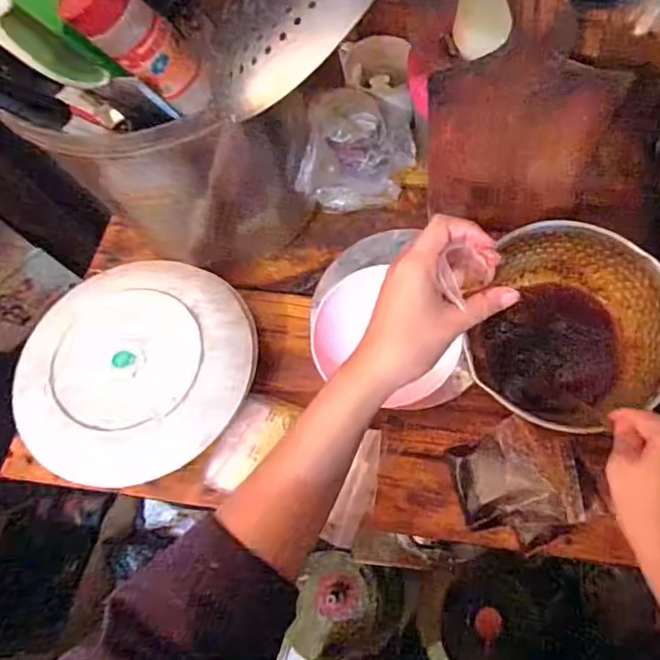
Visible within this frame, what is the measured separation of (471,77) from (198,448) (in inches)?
14.88

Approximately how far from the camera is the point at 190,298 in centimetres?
50.5

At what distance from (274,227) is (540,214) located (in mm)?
275

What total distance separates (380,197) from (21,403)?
0.375 m

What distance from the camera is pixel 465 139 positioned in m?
0.444

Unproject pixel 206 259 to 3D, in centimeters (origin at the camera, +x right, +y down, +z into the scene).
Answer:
(-11.2, -7.1, 54.7)

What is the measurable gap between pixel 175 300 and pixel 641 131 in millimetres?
489

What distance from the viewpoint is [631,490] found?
0.322m

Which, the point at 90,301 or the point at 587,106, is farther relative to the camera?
the point at 90,301

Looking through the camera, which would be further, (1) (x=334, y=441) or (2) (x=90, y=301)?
(2) (x=90, y=301)

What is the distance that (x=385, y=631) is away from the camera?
1096 mm

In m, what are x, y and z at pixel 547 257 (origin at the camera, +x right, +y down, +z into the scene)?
(0.215, -0.072, 0.494)

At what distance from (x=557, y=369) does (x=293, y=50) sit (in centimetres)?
36.3

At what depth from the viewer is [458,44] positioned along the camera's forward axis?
449 millimetres

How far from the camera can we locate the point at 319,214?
0.581 meters

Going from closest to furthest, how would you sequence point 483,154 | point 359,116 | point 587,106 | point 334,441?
point 334,441, point 587,106, point 483,154, point 359,116

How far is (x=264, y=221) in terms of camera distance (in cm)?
55.6

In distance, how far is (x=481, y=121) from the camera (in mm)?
424

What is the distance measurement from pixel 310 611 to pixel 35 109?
40.93 inches

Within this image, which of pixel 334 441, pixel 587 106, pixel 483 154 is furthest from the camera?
pixel 483 154

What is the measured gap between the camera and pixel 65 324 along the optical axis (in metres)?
0.513

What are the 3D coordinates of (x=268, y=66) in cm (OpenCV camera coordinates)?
(-3.0, -14.2, 28.9)
